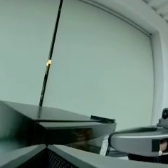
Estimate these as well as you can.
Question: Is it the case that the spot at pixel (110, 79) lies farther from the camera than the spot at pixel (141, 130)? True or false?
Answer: true

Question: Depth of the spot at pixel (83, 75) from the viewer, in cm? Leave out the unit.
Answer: 127

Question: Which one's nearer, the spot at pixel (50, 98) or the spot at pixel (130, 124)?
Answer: spot at pixel (50, 98)

